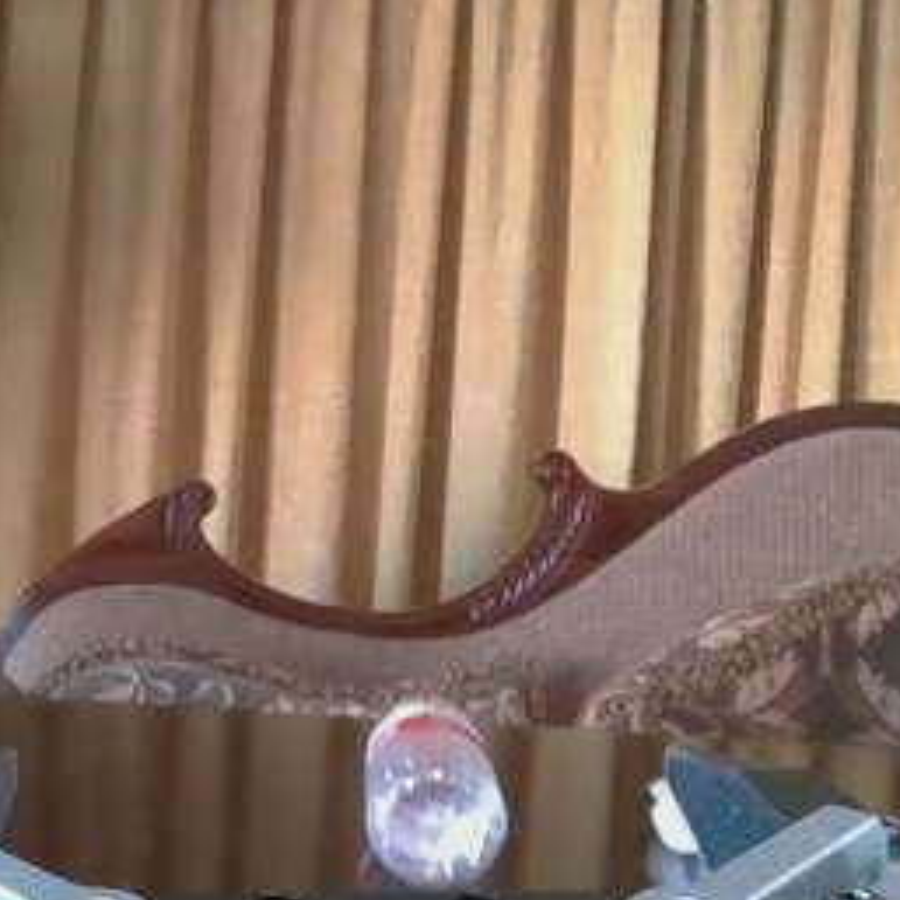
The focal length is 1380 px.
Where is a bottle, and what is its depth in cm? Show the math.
Location: (435, 821)
Endpoints: (365, 793), (499, 793)
Span in pixels = 499 − 365 = 134 px
Physical span ≈ 5.9 cm
Distance = focal length × physical span ÷ span in pixels = 1380 × 5.9 ÷ 134 = 60.8 cm
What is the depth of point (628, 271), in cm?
261.8
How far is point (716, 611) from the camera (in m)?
2.047
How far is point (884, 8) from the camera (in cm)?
269.7
